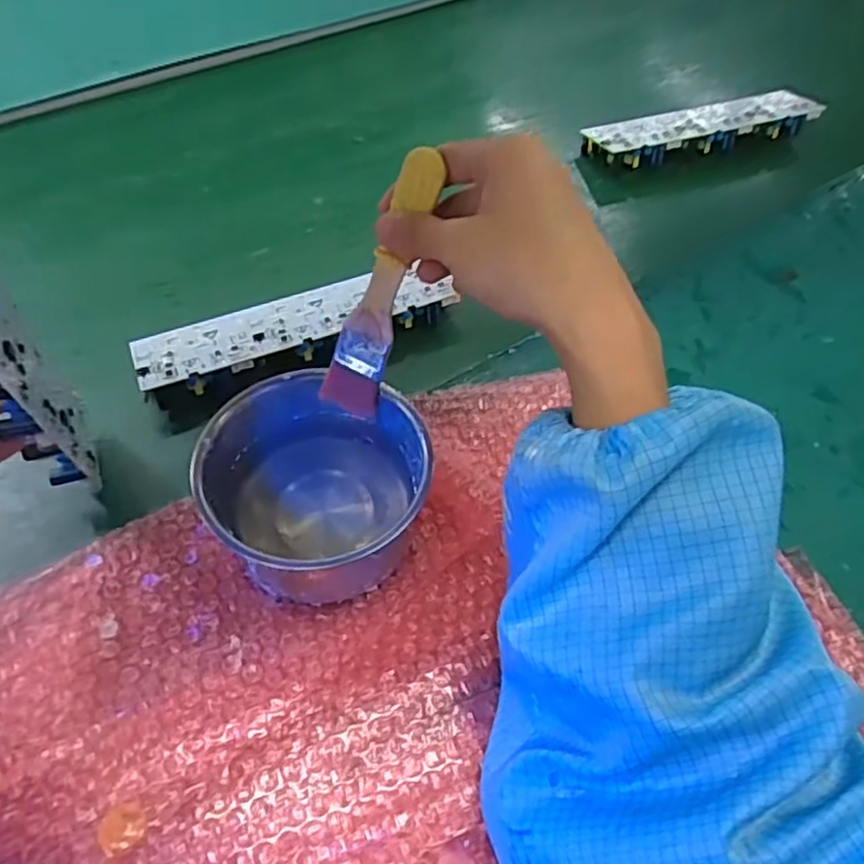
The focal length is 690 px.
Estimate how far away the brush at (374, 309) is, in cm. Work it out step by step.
Edge pixels: (426, 146), (345, 410)
Physical span across the view: about 14.7 cm
Span in the image = sqrt((426 - 345)^2 + (410 - 146)^2) = 276 px
Distance = focal length * physical span / span in the image = 690 * 14.7 / 276 = 36.8 cm
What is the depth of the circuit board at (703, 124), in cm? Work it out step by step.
Edge pixels: (581, 154), (826, 106)
Physical span across the view: about 24.5 cm
Span in the image = sqrt((826 - 581)^2 + (154 - 106)^2) = 250 px
Distance = focal length * physical span / span in the image = 690 * 24.5 / 250 = 67.6 cm
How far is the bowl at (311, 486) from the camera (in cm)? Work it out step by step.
Edge pixels: (190, 486), (429, 486)
Physical span across the view: about 13.5 cm
Span in the image = 429 - 190 = 239 px
Distance = focal length * physical span / span in the image = 690 * 13.5 / 239 = 39.0 cm
